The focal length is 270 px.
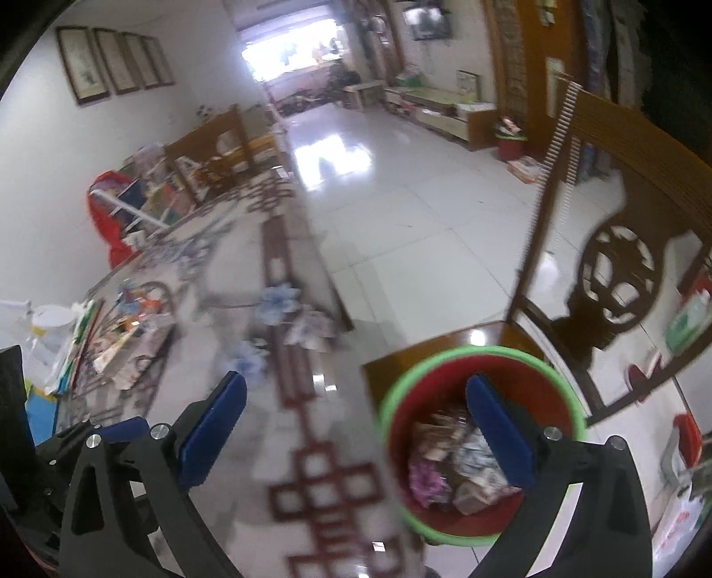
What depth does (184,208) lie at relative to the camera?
1268mm

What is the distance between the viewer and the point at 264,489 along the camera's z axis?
198mm

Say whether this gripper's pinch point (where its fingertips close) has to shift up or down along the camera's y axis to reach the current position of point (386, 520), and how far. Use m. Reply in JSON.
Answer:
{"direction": "down", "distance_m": 0.142}

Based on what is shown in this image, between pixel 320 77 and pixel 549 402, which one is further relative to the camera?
pixel 320 77

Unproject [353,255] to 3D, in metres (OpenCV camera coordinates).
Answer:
(-0.017, -0.239, 1.485)

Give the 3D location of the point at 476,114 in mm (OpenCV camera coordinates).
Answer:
(1010, -1567, 1755)

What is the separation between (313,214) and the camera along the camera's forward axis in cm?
185.6

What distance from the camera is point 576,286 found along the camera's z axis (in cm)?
37.5

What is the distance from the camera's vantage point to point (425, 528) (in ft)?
0.636

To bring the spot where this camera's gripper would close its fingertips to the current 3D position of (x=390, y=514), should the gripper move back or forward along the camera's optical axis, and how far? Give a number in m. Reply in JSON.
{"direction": "forward", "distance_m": 0.044}

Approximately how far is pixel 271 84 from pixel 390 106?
253.3cm

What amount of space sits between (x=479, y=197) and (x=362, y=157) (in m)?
1.263

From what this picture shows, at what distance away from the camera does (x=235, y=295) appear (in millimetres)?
371

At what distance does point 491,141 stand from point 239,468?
2.697 meters

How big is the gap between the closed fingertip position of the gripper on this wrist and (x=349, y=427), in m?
0.124

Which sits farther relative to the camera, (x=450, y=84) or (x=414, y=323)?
(x=450, y=84)

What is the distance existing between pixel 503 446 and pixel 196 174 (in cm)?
204.7

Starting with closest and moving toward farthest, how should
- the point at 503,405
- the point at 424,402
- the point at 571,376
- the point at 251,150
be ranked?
the point at 503,405, the point at 424,402, the point at 571,376, the point at 251,150

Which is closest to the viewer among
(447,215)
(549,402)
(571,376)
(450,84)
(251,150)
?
(549,402)

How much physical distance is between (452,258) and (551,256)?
817mm

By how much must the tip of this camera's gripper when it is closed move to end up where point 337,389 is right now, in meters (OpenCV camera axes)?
(-0.020, 0.049, 0.123)

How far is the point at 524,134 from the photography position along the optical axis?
5.206ft

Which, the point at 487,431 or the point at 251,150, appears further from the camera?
the point at 251,150

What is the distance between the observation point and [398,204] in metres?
1.698

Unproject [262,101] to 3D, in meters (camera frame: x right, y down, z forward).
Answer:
(-1.244, -2.627, 2.771)

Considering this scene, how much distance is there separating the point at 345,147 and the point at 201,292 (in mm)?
2738

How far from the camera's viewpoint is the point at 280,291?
35.1 cm
